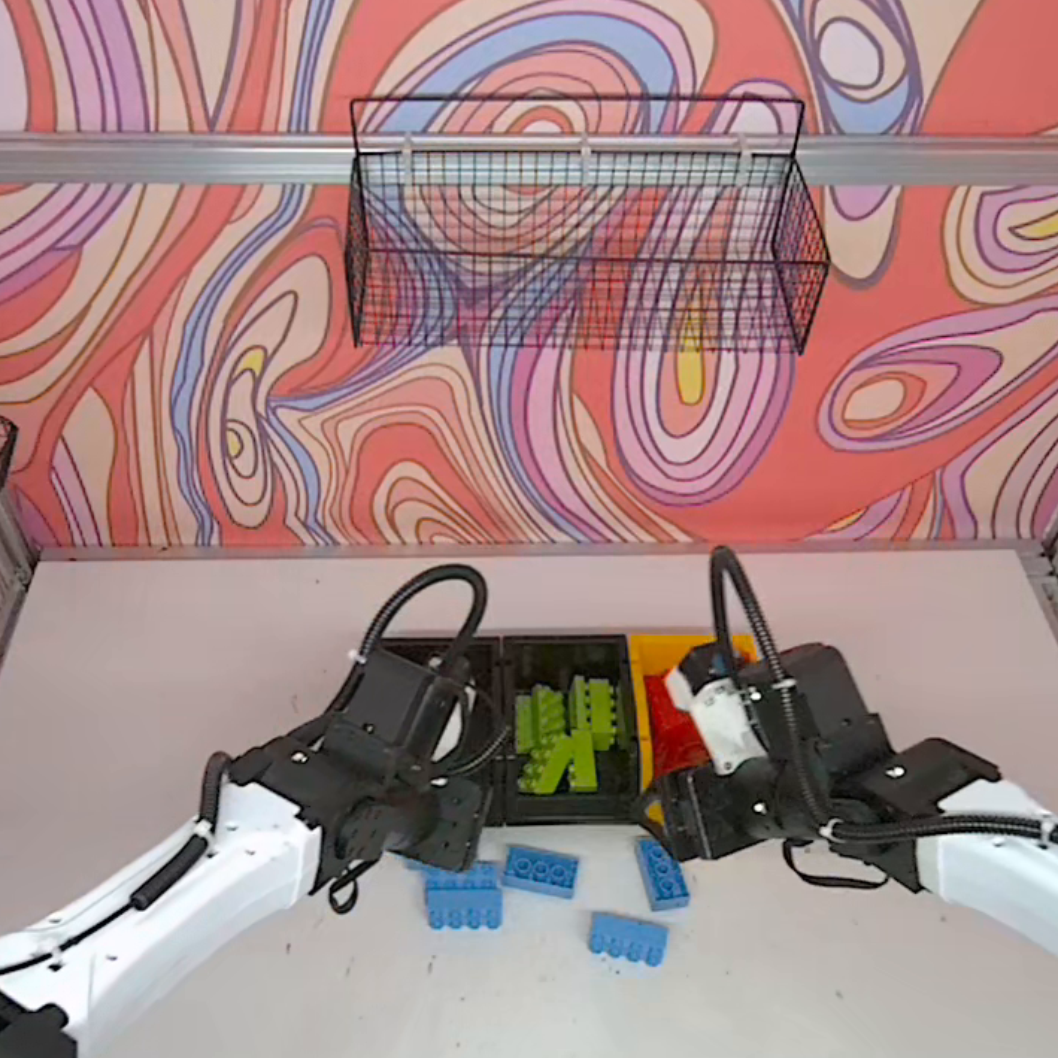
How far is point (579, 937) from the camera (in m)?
0.938
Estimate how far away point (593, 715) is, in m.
1.056
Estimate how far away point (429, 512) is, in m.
1.252
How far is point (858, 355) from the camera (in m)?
1.109
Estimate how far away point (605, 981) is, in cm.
91.9
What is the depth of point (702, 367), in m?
1.126
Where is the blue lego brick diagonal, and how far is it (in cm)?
(617, 933), 92.0 cm
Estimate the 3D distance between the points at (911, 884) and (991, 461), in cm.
74.8
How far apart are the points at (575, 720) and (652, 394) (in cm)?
35.6
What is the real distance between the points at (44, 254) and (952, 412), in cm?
92.1
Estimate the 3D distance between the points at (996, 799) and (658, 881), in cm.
40.2
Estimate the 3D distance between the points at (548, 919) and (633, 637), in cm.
28.1
